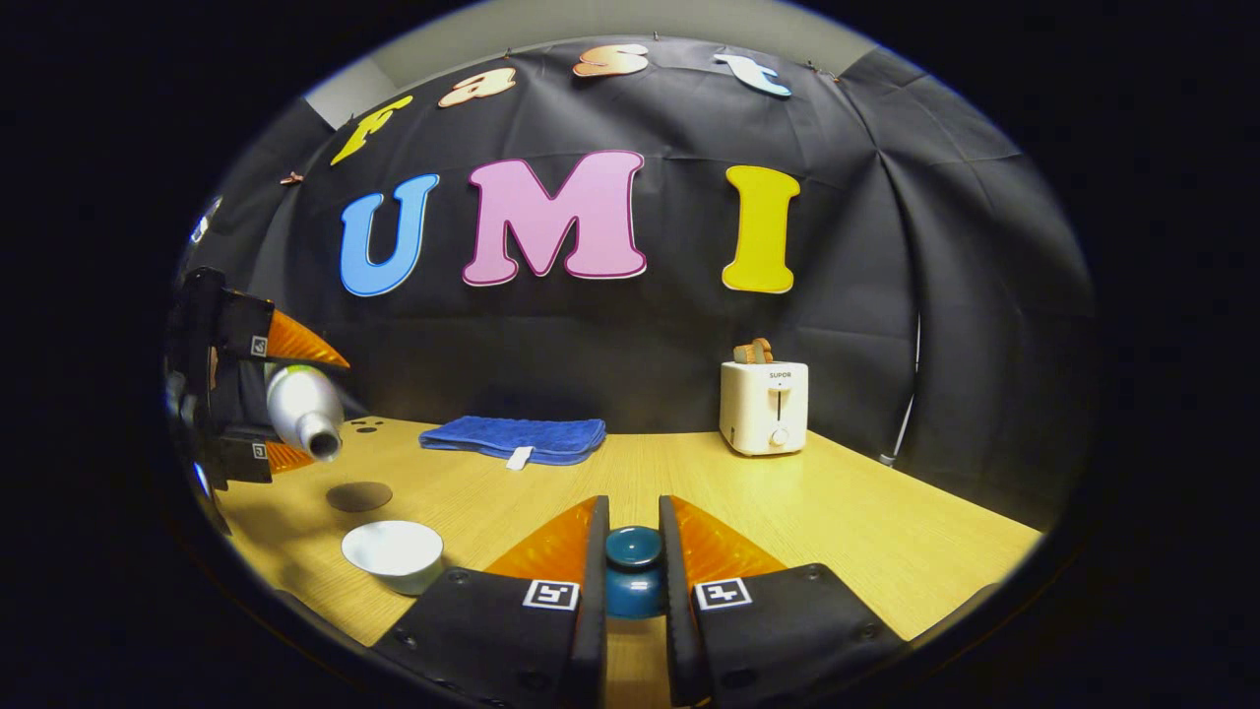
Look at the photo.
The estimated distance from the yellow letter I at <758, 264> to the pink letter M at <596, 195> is 358mm.
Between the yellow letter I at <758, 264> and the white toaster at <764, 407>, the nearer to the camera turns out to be the white toaster.
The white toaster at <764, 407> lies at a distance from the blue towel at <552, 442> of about 366mm.
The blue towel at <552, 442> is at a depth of 534mm.
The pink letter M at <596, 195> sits 534mm from the camera.
